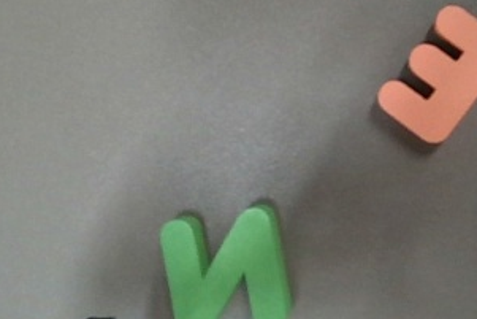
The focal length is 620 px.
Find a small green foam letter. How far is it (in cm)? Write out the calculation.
Position in the image: (203, 289)
Endpoints: (168, 281), (284, 264)
Size in the image = sqrt((284 - 168)^2 + (281 - 264)^2) = 117 px
Actual size ≈ 3.1 cm
Distance = focal length * actual size / size in the image = 620 * 3.1 / 117 = 16.4 cm
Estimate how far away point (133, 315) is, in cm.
16.8
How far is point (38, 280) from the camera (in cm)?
16.9
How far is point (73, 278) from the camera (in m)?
0.169
